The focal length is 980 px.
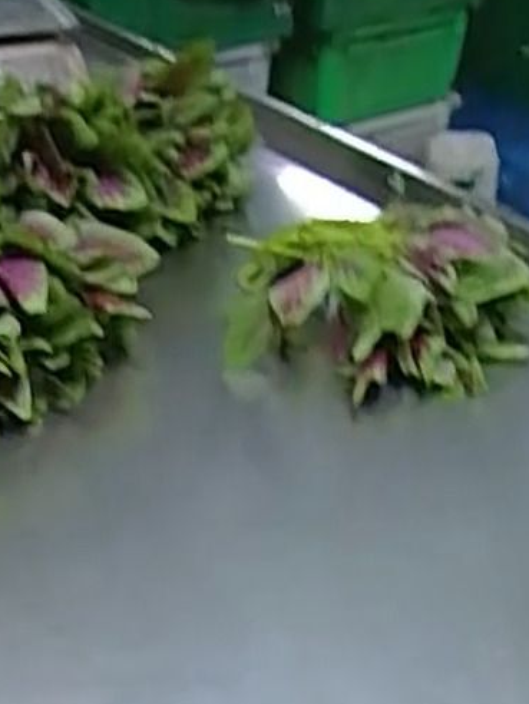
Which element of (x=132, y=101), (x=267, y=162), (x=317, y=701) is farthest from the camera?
(x=267, y=162)

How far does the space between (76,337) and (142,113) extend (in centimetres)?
36.6

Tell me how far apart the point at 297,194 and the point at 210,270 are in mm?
348

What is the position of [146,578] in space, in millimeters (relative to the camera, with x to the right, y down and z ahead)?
(-82, 159, 678)

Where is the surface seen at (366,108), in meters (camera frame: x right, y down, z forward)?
(0.284, -0.686, 2.849)

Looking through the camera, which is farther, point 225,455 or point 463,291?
point 463,291

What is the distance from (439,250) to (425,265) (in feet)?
0.07

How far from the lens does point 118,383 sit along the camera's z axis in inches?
36.08

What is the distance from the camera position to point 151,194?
3.399 feet

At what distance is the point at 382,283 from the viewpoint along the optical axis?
36.56 inches

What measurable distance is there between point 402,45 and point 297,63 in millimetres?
305

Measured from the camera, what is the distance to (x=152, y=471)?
785 millimetres

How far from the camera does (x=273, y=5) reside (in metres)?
2.10

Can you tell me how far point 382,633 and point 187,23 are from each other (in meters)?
1.62

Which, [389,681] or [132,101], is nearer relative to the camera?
[389,681]

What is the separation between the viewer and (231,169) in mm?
1156

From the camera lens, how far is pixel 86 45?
1.52 metres

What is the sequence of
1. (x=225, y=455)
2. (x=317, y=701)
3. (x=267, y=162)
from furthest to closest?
(x=267, y=162) > (x=225, y=455) > (x=317, y=701)

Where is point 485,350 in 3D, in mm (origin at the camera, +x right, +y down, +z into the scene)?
(208, -1, 952)

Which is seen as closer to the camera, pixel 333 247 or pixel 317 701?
pixel 317 701

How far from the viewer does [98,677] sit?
611mm

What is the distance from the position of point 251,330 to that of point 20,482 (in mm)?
274

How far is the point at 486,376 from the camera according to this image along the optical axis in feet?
3.10
